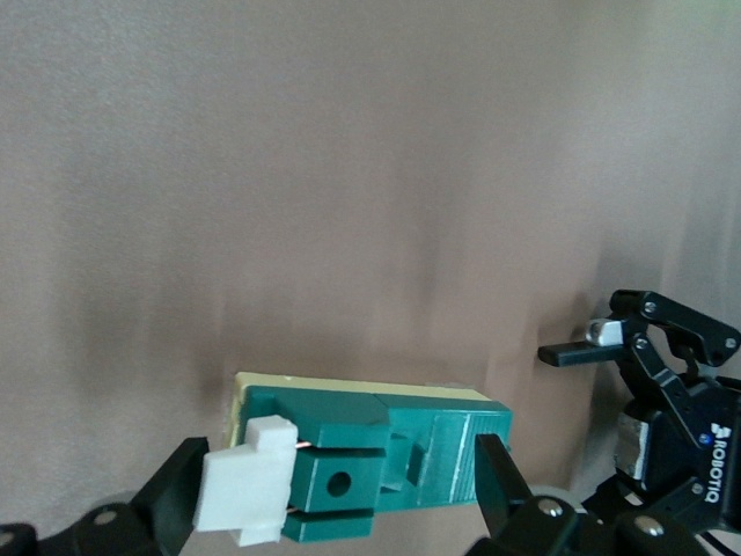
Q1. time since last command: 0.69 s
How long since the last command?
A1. 0.69 s

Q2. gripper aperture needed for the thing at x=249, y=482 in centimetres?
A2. 2.6 centimeters

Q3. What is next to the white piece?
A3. A teal block-like part is next to the white piece.

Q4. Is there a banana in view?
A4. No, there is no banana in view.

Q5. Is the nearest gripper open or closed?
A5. It is partly open, with its fingers on either side of an object.

